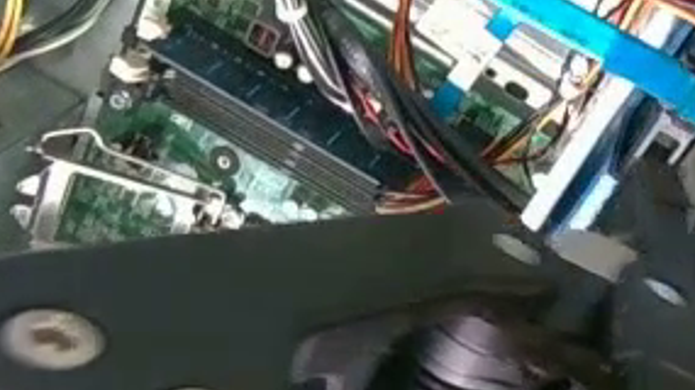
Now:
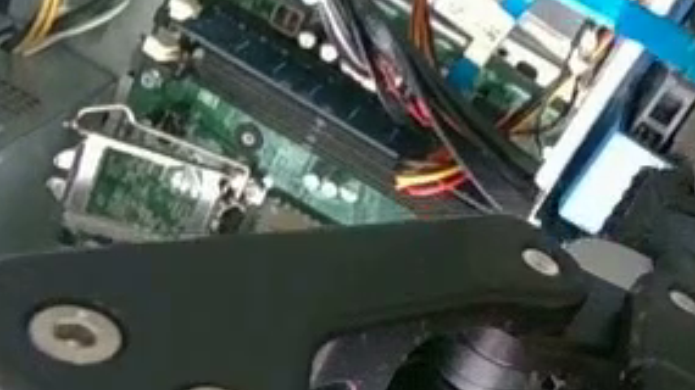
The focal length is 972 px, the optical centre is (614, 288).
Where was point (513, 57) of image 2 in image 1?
[502, 77]
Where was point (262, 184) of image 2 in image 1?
[239, 209]
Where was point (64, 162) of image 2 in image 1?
[29, 188]
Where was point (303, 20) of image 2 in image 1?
[279, 40]
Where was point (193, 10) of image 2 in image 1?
[163, 30]
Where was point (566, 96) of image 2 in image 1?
[559, 119]
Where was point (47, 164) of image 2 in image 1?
[10, 191]
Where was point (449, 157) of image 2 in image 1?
[430, 187]
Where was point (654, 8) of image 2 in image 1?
[647, 39]
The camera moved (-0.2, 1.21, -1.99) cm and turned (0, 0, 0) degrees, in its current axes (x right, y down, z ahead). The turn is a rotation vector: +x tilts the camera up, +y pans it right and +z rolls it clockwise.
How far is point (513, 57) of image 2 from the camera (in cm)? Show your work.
In image 1: (502, 77)
Lens distortion: small
Corrected for the turn = (502, 77) rotated by (0, 0, 0) degrees = (502, 77)
Shift in y = 77 - 57 = 20 px
Pixels from centre = 77 - 288 = -211 px
Depth = (focal length * move down - pixels from centre * move ahead) / shift = (972 * 1.21 - (-211) * (-1.99)) / 20 = (1176.12 - 419.89) / 20 = 756.23 / 20 = 37.8 cm
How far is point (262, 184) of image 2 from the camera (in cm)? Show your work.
In image 1: (239, 209)
Lens distortion: small
Corrected for the turn = (239, 209) rotated by (0, 0, 0) degrees = (239, 209)
Shift in y = 209 - 184 = 25 px
Pixels from centre = 209 - 288 = -79 px
Depth = (focal length * move down - pixels from centre * move ahead) / shift = (972 * 1.21 - (-79) * (-1.99)) / 25 = (1176.12 - 157.21) / 25 = 1018.91 / 25 = 40.8 cm
